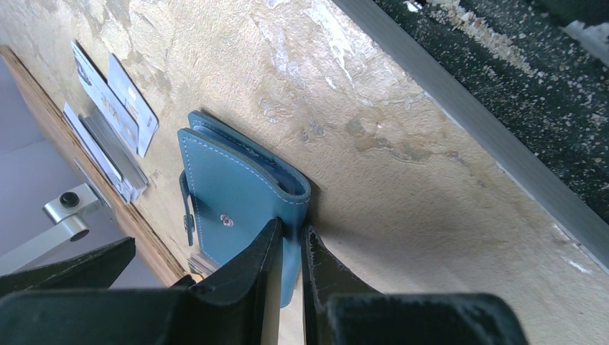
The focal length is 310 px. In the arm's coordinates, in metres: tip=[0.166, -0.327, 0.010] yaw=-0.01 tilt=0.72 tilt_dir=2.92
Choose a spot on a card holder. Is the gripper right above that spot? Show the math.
Card holder: pixel (242, 185)
Going straight down, the gripper lands at: (301, 218)
Error right in the picture ≈ -0.023 m
Error up in the picture ≈ 0.018 m
Picture right, in the arm's axes = (cos(yaw), sin(yaw)) = (cos(-0.01), sin(-0.01)) = (1.000, -0.010)
Picture up, in the arm's axes = (-sin(yaw), cos(yaw)) = (0.010, 1.000)
Move = error right × picture right + error up × picture up = -0.023 × (1.000, -0.010) + 0.018 × (0.010, 1.000) = (-0.023, 0.018) m
Target = tip + move = (0.166, -0.327) + (-0.023, 0.018) = (0.143, -0.309) m
Distance to move = √((-0.023)² + 0.018²) = 0.029 m
Lined up (within 0.02 m)? 0.029 ≥ 0.02, so no
